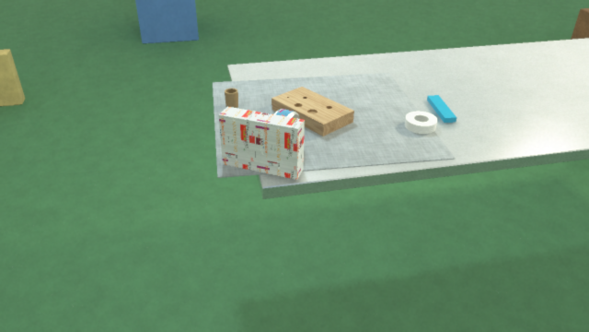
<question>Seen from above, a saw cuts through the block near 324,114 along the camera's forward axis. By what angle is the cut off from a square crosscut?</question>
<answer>47°</answer>
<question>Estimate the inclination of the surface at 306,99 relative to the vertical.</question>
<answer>89°</answer>
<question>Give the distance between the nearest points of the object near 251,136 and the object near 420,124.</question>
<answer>27.5 cm</answer>
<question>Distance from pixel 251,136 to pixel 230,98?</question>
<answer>26.1 cm</answer>
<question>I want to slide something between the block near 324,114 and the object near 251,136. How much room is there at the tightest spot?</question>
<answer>13.2 cm</answer>
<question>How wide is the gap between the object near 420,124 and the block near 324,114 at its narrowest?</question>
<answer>11.1 cm</answer>
